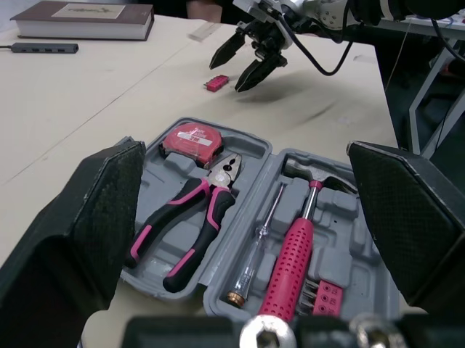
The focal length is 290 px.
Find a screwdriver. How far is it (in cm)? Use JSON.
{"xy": [288, 277], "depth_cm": 19.7}
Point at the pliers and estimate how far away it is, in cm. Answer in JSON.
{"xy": [215, 185], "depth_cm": 26.2}
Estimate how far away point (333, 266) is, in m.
0.206
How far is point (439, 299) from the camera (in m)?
0.061
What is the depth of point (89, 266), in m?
0.060
